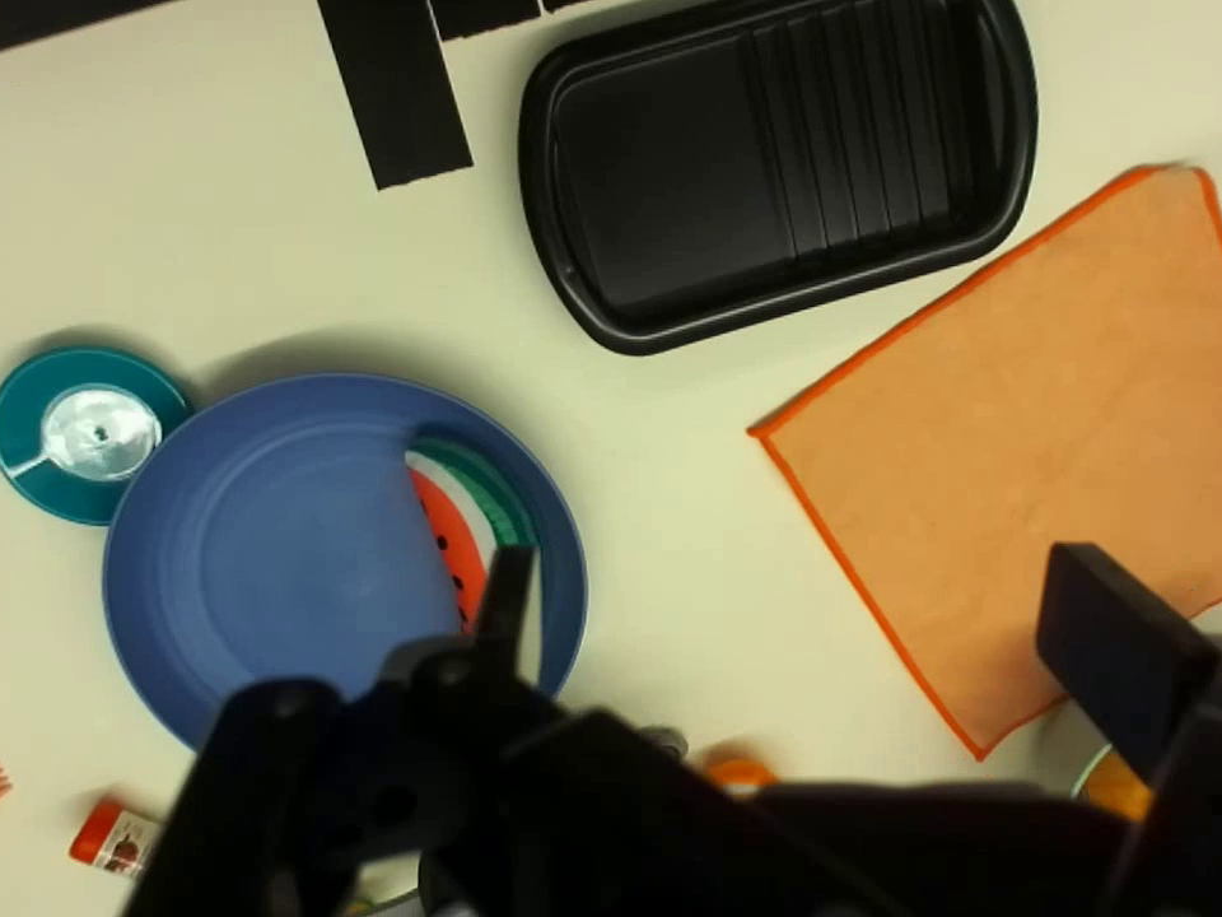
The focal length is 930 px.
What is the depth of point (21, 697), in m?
0.533
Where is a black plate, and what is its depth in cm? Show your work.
Position in the image: (677, 178)
Opposite edges: (526, 221), (1034, 74)
Span in pixels = √((1034 - 526)² + (221 - 74)²) = 529 px
True span ≈ 25.6 cm
Depth = focal length × true span / span in pixels = 930 × 25.6 / 529 = 45.0 cm
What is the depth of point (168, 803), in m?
0.566
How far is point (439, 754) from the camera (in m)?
0.109
